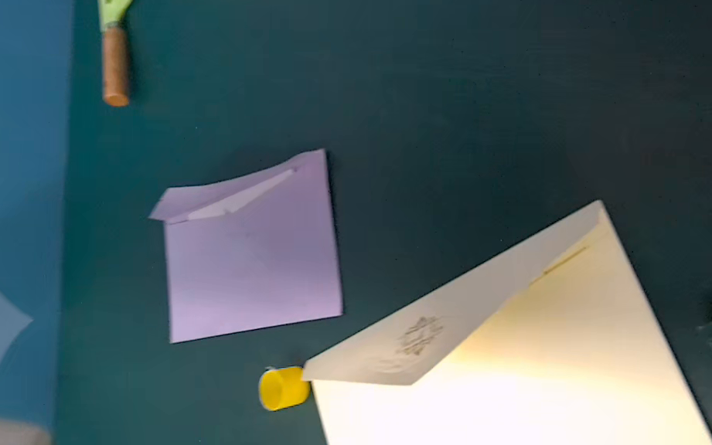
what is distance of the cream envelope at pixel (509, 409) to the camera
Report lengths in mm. 268 mm
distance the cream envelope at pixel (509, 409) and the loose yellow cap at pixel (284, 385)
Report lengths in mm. 161 mm
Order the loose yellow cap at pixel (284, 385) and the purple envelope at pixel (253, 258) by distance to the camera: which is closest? the loose yellow cap
